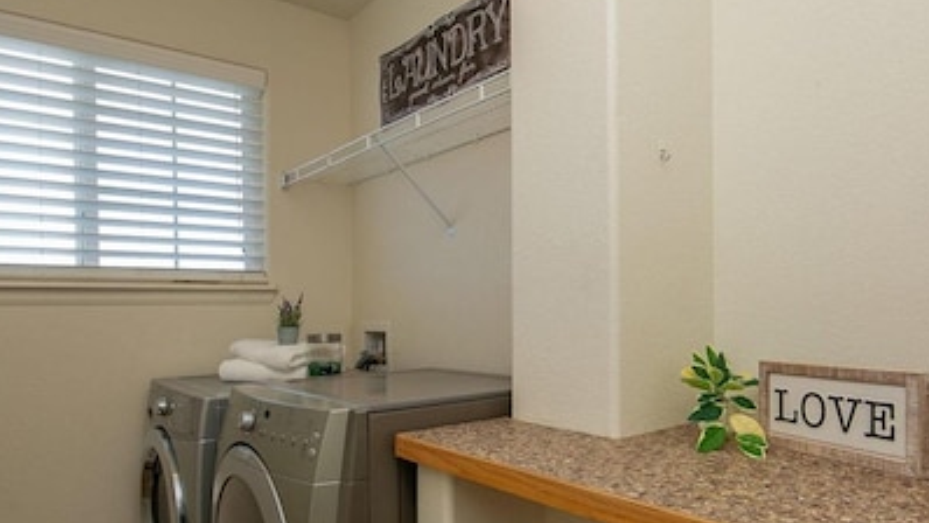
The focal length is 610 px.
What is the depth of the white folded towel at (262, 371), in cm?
199.3
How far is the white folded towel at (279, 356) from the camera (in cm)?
199.7
